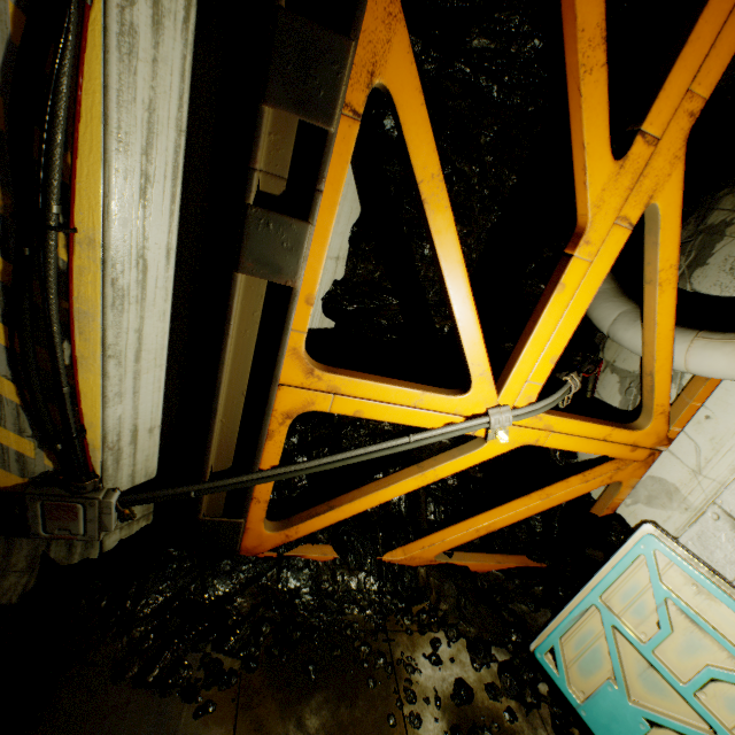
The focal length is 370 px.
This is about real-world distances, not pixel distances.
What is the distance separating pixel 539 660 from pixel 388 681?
1.71 metres

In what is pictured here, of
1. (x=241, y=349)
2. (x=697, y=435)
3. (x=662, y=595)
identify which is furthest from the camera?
(x=697, y=435)

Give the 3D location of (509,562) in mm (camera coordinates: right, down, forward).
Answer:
(1963, 2694, 5086)

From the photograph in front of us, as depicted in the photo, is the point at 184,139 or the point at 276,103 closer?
the point at 276,103

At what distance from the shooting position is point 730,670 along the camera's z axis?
3.05m

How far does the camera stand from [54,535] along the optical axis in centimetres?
329

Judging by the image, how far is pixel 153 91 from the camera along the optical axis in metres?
2.23

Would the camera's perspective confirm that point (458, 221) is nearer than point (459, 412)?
No

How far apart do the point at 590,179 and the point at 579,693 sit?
4.87 m

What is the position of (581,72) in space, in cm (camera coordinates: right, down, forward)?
(143, -197, 246)

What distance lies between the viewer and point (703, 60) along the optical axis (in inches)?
101

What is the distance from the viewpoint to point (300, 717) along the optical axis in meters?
3.17

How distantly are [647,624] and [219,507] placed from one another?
14.3ft

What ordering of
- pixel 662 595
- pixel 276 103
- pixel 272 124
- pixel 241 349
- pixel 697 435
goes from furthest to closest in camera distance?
pixel 697 435 > pixel 662 595 > pixel 241 349 > pixel 272 124 > pixel 276 103

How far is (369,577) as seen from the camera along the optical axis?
438 cm

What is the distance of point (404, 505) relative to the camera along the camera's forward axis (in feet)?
16.6

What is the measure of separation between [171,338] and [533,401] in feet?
11.4

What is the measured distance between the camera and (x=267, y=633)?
3.61 metres

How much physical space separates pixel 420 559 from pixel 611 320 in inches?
148

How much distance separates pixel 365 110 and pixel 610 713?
6.26m

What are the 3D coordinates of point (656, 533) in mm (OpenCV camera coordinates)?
(2863, 1645, 3643)

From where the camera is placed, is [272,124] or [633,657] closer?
[272,124]

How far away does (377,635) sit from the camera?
12.9ft
